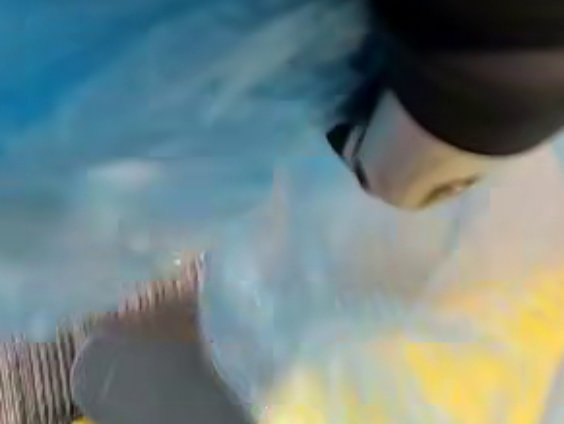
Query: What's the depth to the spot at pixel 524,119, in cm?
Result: 7.3 centimetres
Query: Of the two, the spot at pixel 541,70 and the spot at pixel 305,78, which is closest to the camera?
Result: the spot at pixel 541,70
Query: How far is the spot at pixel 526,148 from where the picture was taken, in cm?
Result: 8.3 centimetres
